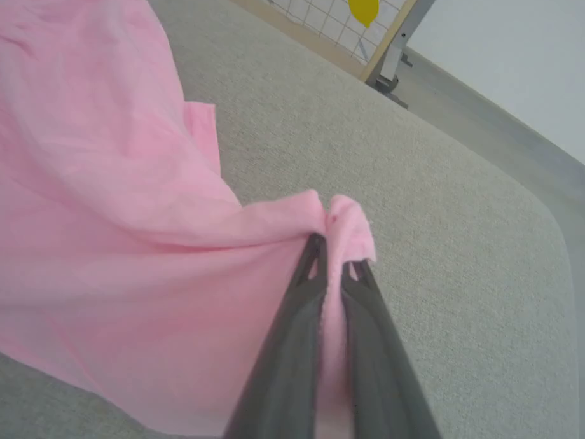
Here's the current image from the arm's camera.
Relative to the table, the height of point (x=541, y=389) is 0 millimetres.
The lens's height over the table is 216 millimetres.
